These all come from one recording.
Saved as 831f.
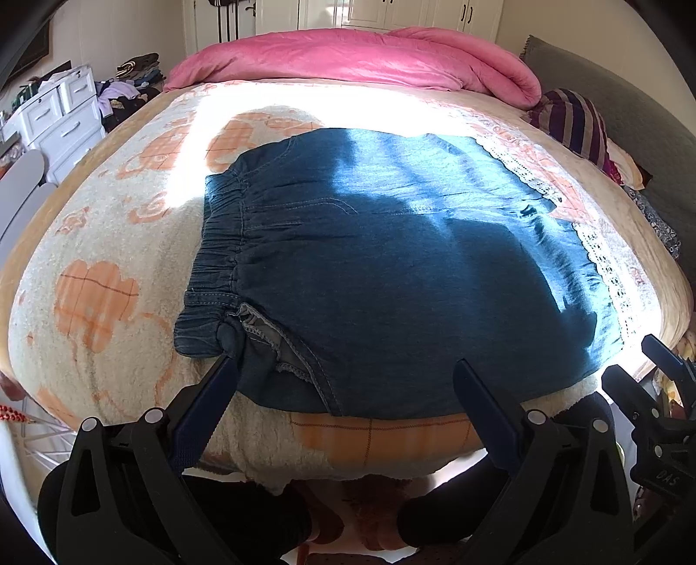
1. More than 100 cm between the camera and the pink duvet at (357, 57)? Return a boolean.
False
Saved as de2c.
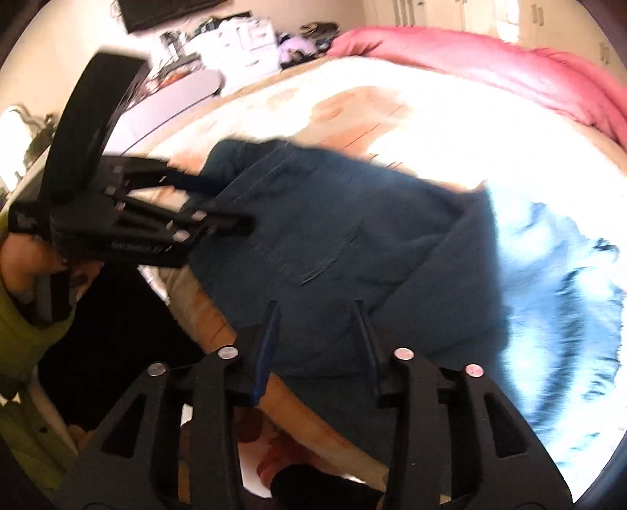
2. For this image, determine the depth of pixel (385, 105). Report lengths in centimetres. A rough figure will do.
35 cm
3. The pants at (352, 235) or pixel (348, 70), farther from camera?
Pixel (348, 70)
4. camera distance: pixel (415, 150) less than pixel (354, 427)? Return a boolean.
False
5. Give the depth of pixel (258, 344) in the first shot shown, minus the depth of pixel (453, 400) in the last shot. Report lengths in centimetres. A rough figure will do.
8 cm
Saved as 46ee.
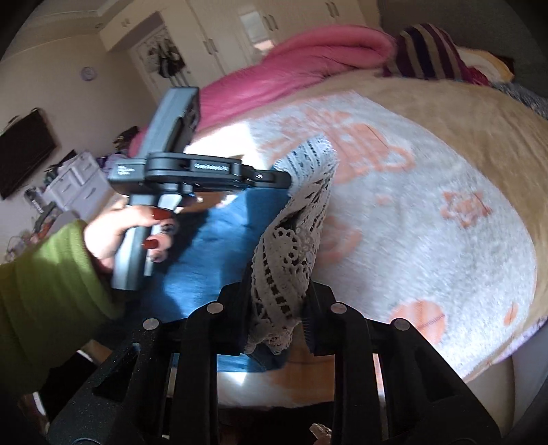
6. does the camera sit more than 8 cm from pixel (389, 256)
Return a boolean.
True
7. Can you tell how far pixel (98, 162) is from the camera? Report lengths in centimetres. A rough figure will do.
138 cm
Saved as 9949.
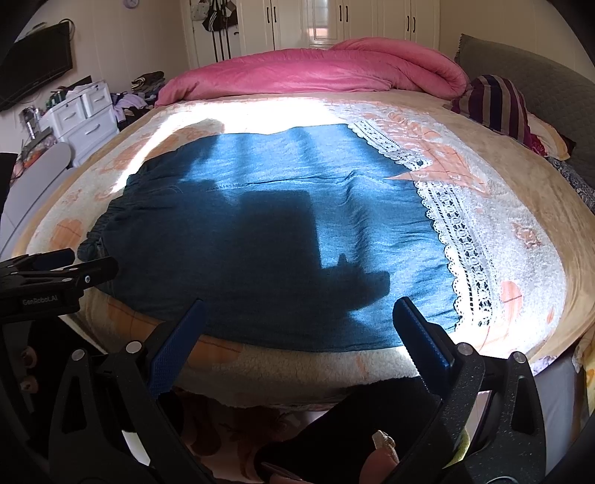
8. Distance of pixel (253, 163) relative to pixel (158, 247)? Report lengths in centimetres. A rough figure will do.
18 cm
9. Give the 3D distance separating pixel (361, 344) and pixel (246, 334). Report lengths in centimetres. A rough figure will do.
9 cm
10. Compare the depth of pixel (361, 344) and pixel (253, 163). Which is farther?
Pixel (253, 163)
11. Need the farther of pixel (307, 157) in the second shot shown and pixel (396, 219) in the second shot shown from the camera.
Pixel (307, 157) in the second shot shown
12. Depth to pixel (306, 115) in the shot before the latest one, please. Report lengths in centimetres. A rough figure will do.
49 cm
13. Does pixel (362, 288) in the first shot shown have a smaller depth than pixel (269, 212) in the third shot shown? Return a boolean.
True
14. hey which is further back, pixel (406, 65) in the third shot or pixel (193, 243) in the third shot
Pixel (406, 65) in the third shot
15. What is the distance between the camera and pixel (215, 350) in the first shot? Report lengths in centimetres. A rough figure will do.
14 cm
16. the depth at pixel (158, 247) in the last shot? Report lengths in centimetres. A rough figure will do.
22 cm
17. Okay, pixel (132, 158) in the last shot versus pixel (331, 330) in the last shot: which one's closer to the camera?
Pixel (331, 330) in the last shot
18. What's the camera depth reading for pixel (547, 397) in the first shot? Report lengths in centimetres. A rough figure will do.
16 cm
